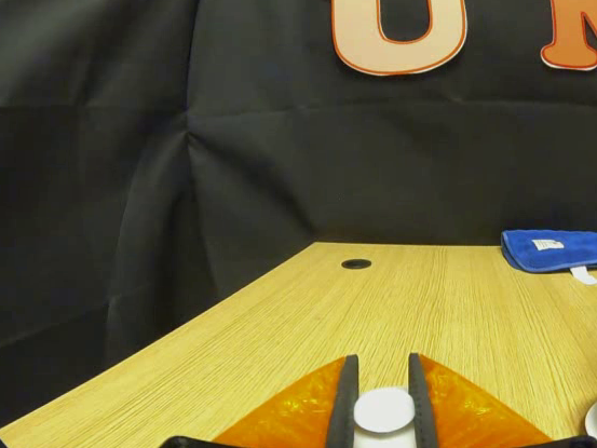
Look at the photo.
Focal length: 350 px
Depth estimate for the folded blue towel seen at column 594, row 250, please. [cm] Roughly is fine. 44
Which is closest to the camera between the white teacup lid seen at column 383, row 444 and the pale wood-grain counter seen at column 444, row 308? white teacup lid
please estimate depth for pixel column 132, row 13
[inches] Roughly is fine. 21
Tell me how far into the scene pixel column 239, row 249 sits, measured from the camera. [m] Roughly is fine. 0.83
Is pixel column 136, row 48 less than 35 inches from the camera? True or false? true
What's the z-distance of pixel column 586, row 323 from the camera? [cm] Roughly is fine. 28
